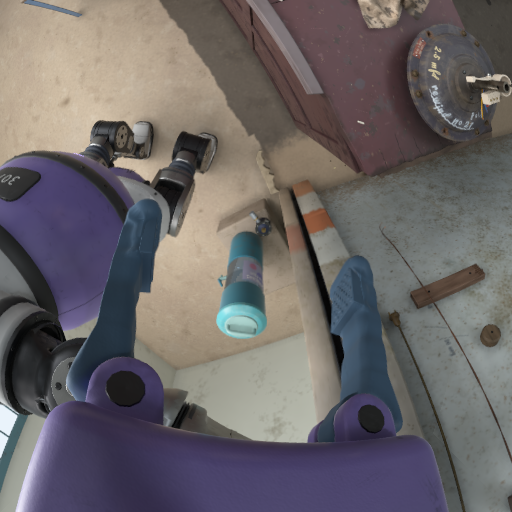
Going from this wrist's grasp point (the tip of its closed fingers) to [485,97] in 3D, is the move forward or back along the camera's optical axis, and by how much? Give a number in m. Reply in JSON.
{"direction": "forward", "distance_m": 0.087}

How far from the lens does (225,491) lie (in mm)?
29

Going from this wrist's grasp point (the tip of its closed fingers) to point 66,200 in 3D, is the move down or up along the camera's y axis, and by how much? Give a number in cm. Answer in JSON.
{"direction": "up", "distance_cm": 7.8}

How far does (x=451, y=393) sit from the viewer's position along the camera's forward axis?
360 mm

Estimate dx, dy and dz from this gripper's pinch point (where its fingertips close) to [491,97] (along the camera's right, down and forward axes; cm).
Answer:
(33.8, -22.4, 8.0)

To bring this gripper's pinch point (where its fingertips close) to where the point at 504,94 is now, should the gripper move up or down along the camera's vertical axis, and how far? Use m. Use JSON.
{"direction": "up", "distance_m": 0.233}

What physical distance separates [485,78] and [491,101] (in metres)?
0.035

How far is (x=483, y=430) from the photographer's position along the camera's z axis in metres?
0.267

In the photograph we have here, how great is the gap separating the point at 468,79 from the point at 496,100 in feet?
0.191

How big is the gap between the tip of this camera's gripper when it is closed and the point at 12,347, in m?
0.240

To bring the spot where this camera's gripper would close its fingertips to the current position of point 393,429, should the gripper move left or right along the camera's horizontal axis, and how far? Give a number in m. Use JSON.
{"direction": "right", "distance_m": 0.040}

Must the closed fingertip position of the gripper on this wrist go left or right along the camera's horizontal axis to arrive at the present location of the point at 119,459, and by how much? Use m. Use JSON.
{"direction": "left", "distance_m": 0.020}

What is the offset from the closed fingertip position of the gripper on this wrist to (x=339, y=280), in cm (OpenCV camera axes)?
(4.6, 1.6, 0.0)

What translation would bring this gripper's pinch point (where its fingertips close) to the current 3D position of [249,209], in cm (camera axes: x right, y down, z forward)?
(-3.1, -23.2, 117.4)

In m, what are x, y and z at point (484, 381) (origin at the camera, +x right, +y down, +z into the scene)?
(0.450, 0.247, 0.335)

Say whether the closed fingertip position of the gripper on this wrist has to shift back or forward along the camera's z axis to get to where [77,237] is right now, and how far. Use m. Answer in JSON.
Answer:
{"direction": "forward", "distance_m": 0.179}

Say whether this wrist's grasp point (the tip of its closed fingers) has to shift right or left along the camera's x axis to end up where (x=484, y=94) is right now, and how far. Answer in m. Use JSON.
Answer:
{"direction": "right", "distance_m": 0.329}

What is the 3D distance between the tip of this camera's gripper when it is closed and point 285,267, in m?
1.281

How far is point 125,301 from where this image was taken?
0.235 feet

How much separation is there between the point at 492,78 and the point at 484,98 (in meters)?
0.036
